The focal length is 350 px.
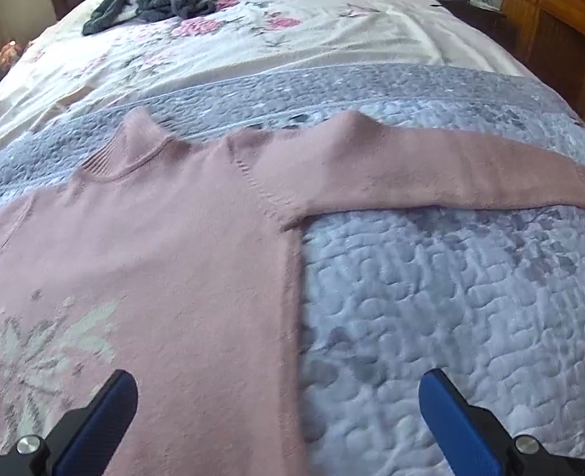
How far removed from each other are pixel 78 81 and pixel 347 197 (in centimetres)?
77.5

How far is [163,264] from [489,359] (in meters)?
0.301

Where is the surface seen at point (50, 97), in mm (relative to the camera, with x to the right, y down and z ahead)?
(-600, -379, 658)

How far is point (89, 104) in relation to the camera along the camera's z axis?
57.8cm

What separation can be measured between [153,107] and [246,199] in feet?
1.148

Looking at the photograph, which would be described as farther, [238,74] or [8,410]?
[238,74]

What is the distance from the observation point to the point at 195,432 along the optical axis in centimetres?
20.8

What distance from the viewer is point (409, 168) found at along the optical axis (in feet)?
1.151

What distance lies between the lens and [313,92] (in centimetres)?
50.0

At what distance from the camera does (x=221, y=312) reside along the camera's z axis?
0.270 meters

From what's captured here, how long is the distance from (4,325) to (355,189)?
15.92 inches

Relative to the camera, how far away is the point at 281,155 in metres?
0.393

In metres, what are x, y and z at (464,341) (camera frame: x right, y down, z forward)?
(0.136, 0.077, 0.237)

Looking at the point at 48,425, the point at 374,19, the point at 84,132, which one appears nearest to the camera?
the point at 48,425

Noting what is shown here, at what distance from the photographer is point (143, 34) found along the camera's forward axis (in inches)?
32.79

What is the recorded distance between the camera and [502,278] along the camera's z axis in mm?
265

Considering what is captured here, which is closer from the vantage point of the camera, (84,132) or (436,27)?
(84,132)

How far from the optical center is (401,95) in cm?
47.2

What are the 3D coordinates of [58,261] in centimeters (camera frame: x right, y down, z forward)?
(-27.1, 2.0, 33.3)

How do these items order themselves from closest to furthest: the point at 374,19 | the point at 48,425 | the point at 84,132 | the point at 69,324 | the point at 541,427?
the point at 541,427 → the point at 48,425 → the point at 69,324 → the point at 84,132 → the point at 374,19

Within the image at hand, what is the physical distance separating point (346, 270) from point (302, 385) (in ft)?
0.333

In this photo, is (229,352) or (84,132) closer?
(229,352)

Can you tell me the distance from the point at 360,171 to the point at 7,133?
30.85 inches
